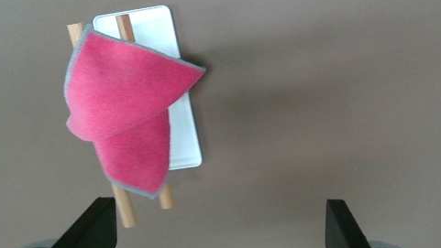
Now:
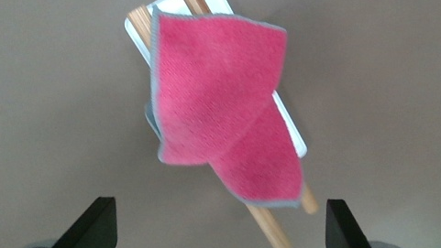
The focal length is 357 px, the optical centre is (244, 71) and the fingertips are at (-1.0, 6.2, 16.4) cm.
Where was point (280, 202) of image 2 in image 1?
[137, 190]
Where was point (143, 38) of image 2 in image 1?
[72, 44]
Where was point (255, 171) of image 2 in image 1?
[122, 161]
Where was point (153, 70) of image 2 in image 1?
[69, 68]
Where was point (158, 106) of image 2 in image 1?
[67, 92]
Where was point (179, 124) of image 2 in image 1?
[77, 108]
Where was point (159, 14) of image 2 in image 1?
[91, 31]
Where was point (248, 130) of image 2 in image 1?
[125, 131]
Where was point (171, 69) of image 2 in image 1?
[81, 71]
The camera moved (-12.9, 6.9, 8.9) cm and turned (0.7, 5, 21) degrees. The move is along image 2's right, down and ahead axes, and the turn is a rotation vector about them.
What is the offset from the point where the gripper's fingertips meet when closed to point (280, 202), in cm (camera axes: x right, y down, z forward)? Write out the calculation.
Same point in image 1: (137, 190)
Lens distortion: small
Corrected for the turn = (137, 190) rotated by (-0.7, -5, -21) degrees = (155, 235)
Shift in x = 155 − 280 = -125 px
Pixels from centre = 155 − 244 = -89 px
Depth = (focal length × move right − pixels from centre × move ahead) / shift = (357 × (-12.9) − (-89) × 8.9) / (-125) = (-4605.3 − (-792.1)) / (-125) = -3813.2 / (-125) = 30.5 cm
Right of the camera = (x − centre x) × depth / focal length = (280 − 244) × 30.5 / 357 = 3.1 cm
Down from the camera = (y − centre y) × depth / focal length = (202 − 71) × 30.5 / 357 = 11.2 cm
Offset = (right, down, depth) − fingertips = (3.1, 11.2, 30.5) − (-1.0, 6.2, 16.4) = (4.1, 5.0, 14.1) cm
Is that point where the fingertips would close? no
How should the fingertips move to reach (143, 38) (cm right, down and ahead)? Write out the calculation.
Same point in image 1: (72, 44)
Lens distortion: small
Corrected for the turn = (72, 44) rotated by (-0.7, -5, -21) degrees = (35, 119)
Shift in x = 35 − 143 = -108 px
Pixels from centre = 35 − 244 = -209 px
Depth = (focal length × move right − pixels from centre × move ahead) / shift = (357 × (-12.9) − (-209) × 8.9) / (-108) = (-4605.3 − (-1860.1)) / (-108) = -2745.2 / (-108) = 25.4 cm
Right of the camera = (x − centre x) × depth / focal length = (143 − 244) × 25.4 / 357 = -7.2 cm
Down from the camera = (y − centre y) × depth / focal length = (38 − 71) × 25.4 / 357 = -2.3 cm
Offset = (right, down, depth) − fingertips = (-7.2, -2.3, 25.4) − (-1.0, 6.2, 16.4) = (-6.2, -8.5, 9.0) cm
Is that point where the fingertips would close? no
